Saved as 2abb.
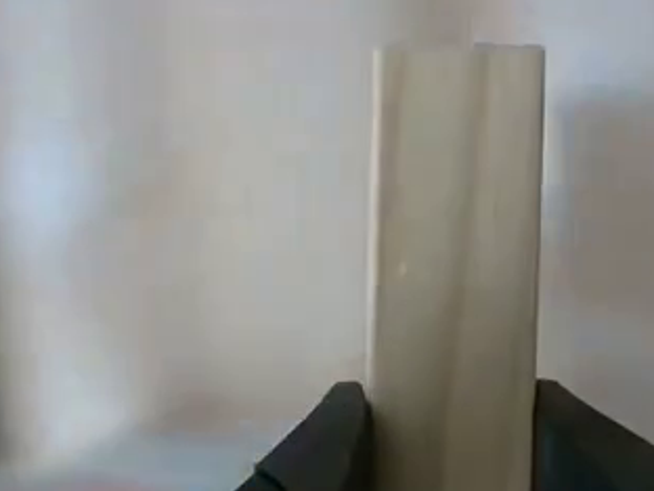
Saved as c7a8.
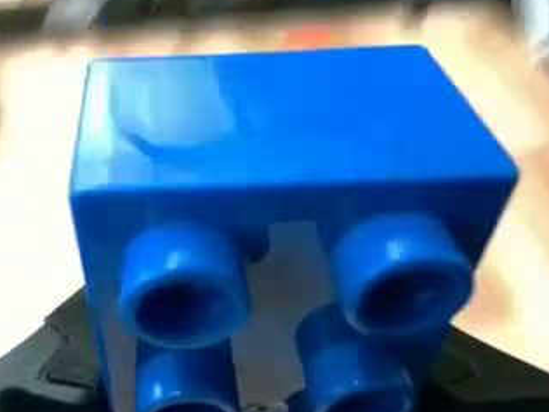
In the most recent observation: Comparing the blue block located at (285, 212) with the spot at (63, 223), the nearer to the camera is the blue block located at (285, 212).
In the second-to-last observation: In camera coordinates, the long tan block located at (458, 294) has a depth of 92 mm.
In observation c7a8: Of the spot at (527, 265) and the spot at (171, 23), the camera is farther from the spot at (171, 23).
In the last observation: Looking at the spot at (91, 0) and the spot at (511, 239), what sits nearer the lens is the spot at (511, 239).
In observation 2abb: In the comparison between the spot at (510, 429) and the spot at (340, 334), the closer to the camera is the spot at (510, 429).
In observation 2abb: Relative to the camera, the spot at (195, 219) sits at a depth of 212 mm.
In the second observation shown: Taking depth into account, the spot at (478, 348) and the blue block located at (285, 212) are 37 mm apart.
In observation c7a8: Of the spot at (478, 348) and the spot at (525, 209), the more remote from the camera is the spot at (525, 209).
